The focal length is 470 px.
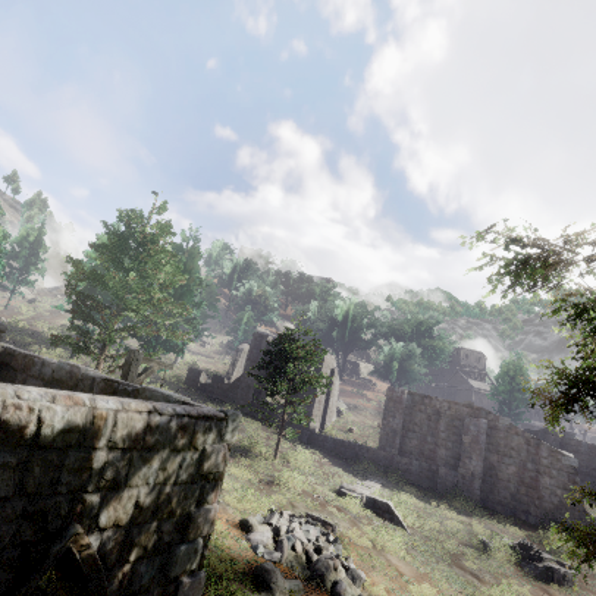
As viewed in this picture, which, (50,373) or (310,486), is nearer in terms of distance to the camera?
(50,373)

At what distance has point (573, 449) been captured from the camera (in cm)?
4000

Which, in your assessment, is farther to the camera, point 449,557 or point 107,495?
point 449,557

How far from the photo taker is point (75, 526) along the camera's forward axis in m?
4.63

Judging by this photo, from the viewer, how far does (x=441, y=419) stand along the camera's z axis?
3421 centimetres

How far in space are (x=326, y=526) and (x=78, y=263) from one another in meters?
15.1

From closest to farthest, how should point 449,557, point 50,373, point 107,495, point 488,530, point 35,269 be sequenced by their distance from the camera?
point 107,495 < point 50,373 < point 449,557 < point 488,530 < point 35,269

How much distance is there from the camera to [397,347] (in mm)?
64264

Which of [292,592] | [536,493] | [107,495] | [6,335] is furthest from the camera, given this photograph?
[6,335]

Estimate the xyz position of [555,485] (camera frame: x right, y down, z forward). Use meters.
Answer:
(14.87, 10.83, 31.62)

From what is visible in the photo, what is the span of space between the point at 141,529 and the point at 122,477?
87cm

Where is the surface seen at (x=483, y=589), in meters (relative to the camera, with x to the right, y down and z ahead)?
(6.98, 11.20, 20.88)

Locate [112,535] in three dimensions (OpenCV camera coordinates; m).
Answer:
(-2.07, 2.58, 5.24)

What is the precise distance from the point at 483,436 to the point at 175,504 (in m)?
30.2

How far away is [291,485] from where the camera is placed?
2319 centimetres

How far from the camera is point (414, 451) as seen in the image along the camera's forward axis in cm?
3426

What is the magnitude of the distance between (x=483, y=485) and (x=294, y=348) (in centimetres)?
1586

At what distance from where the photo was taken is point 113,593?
17.7 ft

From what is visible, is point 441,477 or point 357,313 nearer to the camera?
point 441,477

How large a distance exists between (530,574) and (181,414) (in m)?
23.7

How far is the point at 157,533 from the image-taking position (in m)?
6.01

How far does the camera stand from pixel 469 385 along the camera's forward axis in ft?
269

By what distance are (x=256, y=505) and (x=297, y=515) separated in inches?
82.0
